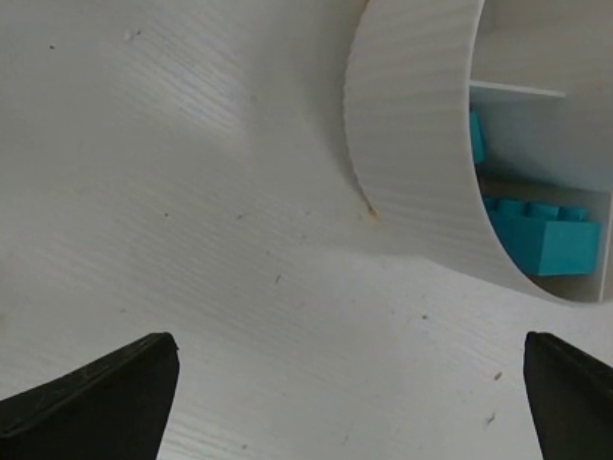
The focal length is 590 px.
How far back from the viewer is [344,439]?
0.917ft

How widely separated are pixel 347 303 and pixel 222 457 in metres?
0.09

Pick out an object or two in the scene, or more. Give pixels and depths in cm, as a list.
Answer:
- dish (410, 139): 19.3 cm

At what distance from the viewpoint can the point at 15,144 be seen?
0.670 feet

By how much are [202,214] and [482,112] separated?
11.4 centimetres

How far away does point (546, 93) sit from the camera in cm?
18.2

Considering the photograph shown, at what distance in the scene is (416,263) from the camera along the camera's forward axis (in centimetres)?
28.5

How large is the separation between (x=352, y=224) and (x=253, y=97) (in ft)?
0.23

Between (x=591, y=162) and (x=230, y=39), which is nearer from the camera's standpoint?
(x=591, y=162)

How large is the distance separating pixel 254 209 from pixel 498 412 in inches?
7.70

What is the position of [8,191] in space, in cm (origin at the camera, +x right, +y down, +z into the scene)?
(-9.7, -1.2, 20.4)

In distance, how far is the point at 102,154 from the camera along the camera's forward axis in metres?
0.22

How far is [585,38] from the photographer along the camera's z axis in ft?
0.60

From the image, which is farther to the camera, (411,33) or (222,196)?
(222,196)

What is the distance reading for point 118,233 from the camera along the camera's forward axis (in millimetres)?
221

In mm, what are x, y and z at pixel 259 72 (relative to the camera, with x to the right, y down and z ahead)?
(-18, -61, 237)

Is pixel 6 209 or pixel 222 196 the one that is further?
pixel 222 196

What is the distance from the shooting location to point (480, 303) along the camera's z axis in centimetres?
30.9
